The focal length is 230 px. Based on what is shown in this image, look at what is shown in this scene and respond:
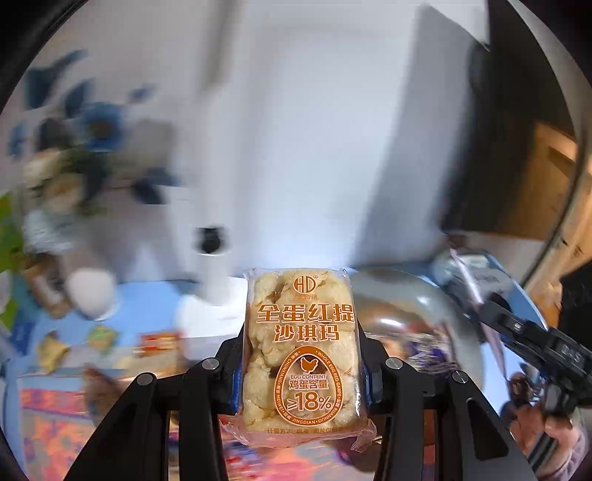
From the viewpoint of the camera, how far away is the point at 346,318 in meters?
0.092

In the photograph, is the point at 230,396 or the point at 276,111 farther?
the point at 276,111

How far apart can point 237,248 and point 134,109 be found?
0.274 metres

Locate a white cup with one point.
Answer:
(92, 292)

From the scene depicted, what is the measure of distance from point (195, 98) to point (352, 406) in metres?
0.319

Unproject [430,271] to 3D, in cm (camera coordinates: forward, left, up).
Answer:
(50.4, -33.5, -2.9)

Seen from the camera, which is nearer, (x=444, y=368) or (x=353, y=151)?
(x=444, y=368)

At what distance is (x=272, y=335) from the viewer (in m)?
0.086

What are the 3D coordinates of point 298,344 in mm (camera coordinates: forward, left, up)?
(83, 0, -32)

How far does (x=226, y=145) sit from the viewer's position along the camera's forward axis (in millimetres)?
258

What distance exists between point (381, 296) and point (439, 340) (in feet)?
0.414

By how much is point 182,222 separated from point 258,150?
15.5 cm

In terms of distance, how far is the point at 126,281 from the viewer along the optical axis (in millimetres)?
346

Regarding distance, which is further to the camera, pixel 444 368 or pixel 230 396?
pixel 444 368

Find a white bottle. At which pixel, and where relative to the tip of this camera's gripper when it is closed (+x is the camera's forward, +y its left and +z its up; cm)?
(214, 266), offset (15.0, 10.7, 2.6)

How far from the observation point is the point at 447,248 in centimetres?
48.7

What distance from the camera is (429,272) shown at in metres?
0.504

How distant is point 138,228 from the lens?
29.2 centimetres

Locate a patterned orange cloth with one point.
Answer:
(48, 425)

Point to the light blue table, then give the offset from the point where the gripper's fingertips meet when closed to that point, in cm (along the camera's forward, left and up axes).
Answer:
(147, 296), offset (21.7, 27.4, -3.1)

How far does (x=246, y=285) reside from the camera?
0.384 meters
